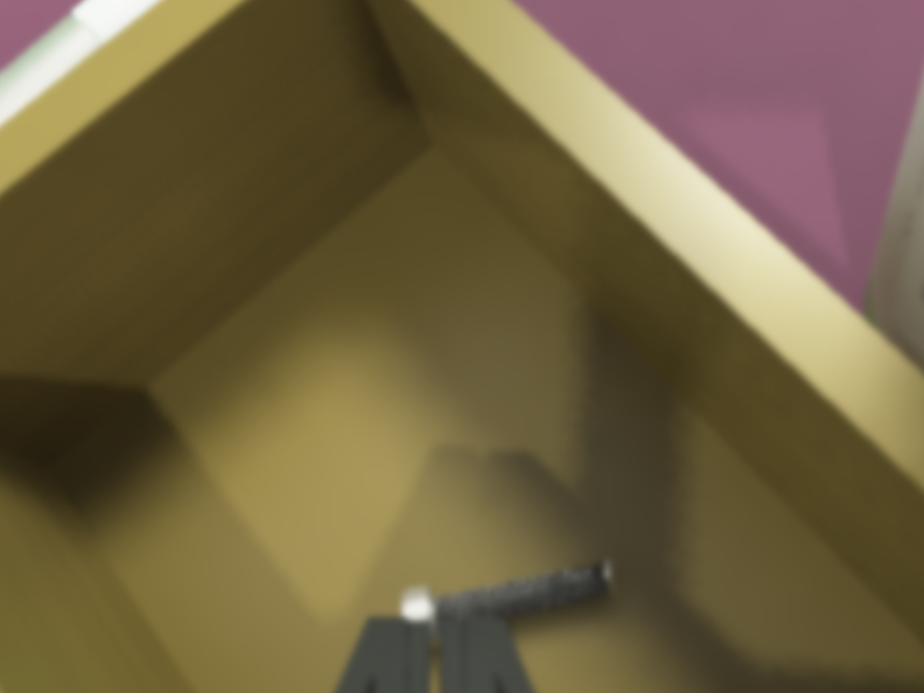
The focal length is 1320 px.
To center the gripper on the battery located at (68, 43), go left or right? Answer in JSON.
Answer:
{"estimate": "left"}
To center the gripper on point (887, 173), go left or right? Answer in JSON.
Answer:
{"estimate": "right"}
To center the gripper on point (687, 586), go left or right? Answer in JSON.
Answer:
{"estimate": "right"}
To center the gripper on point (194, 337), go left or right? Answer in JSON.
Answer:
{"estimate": "left"}
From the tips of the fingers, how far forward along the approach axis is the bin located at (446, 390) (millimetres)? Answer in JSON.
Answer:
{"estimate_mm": 61}
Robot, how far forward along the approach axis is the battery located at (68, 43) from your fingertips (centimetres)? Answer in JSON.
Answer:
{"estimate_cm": 10.5}
